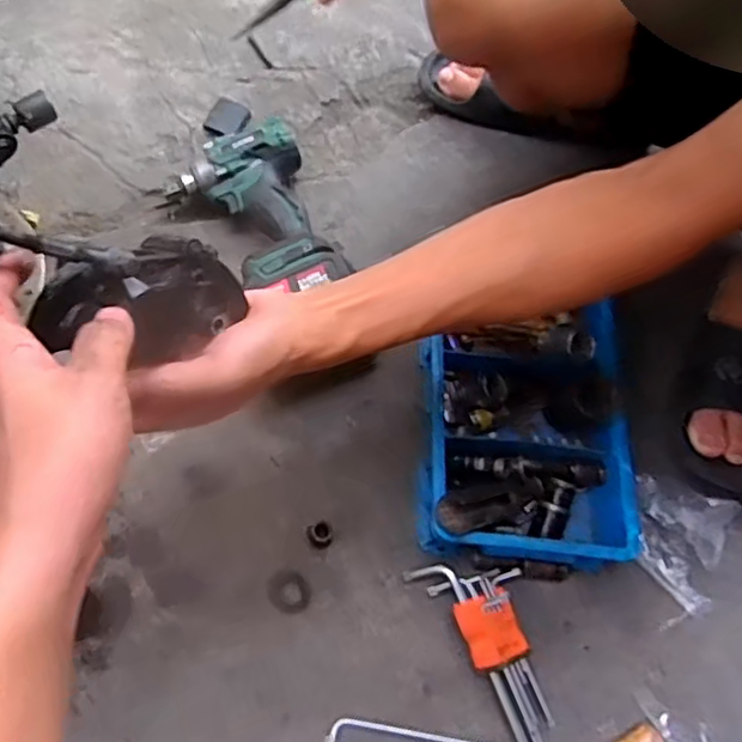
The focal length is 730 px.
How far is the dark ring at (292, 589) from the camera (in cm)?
63.4
